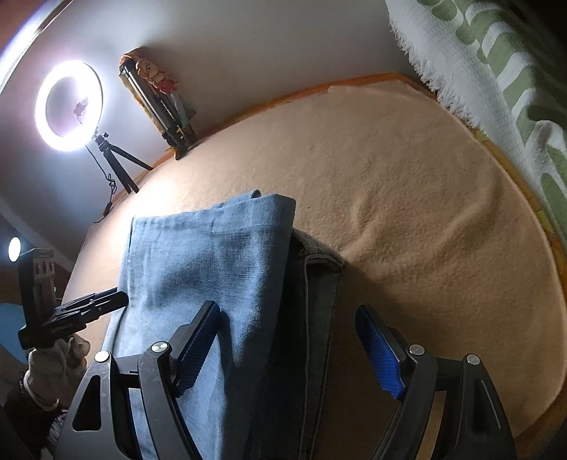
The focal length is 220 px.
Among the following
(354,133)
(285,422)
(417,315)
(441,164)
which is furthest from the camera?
(354,133)

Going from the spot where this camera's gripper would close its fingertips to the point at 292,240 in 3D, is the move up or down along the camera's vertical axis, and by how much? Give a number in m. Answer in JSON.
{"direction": "up", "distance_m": 0.037}

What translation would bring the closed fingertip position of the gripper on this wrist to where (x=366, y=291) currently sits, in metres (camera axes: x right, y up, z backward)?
(0.053, 0.003, -0.007)

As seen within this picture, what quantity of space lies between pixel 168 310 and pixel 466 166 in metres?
0.290

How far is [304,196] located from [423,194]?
4.42 inches

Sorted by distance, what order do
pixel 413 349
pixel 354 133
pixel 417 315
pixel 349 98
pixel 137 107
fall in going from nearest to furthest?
pixel 413 349 < pixel 417 315 < pixel 354 133 < pixel 349 98 < pixel 137 107

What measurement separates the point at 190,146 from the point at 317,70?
0.348m

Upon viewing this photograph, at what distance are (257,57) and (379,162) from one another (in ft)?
1.280

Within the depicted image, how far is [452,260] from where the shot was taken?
4.72 inches

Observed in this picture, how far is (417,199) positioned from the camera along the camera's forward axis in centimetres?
15.7

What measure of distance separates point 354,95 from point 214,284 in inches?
14.38

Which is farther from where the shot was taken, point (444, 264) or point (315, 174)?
point (315, 174)

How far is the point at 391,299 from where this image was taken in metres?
0.127

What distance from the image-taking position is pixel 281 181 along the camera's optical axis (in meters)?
0.233

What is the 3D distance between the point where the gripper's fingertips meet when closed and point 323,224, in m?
0.078

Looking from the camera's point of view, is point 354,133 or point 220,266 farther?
point 354,133

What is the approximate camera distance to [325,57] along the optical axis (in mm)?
341

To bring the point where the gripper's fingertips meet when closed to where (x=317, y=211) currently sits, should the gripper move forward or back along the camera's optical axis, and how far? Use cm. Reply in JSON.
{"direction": "forward", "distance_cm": 6.1}

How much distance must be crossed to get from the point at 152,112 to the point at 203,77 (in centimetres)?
14.5

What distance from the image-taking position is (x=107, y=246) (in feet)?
1.266

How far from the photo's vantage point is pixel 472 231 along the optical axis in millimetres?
121

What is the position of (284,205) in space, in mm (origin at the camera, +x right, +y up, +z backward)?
(-1, 19, -114)

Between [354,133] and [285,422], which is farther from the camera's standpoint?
[354,133]

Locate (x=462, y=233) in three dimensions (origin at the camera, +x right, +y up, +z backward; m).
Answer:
(0.132, 0.007, -0.124)

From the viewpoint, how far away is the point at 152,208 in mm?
350

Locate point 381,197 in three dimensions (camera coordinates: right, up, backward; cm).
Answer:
(8.2, 3.8, -17.1)

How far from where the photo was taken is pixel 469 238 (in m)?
0.120
